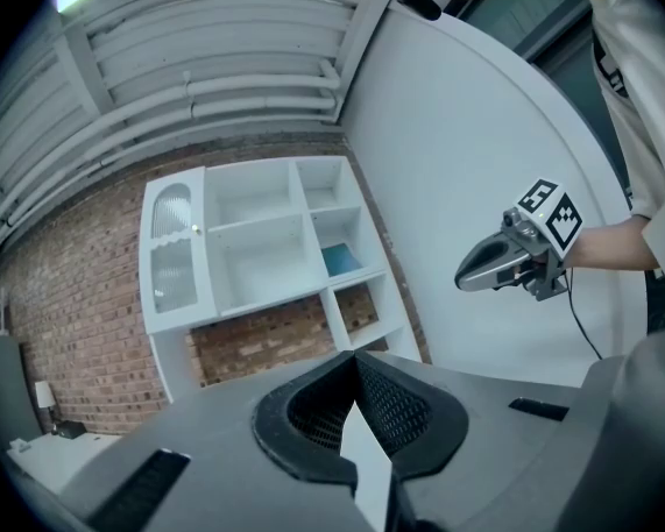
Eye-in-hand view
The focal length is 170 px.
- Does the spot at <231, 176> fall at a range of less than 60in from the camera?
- yes
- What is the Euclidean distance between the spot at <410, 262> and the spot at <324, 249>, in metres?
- 0.568m
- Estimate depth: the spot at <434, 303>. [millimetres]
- 953mm
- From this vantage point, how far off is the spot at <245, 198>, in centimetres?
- 93.3cm
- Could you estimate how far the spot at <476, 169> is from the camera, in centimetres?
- 55.7cm
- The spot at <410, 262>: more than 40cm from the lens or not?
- yes
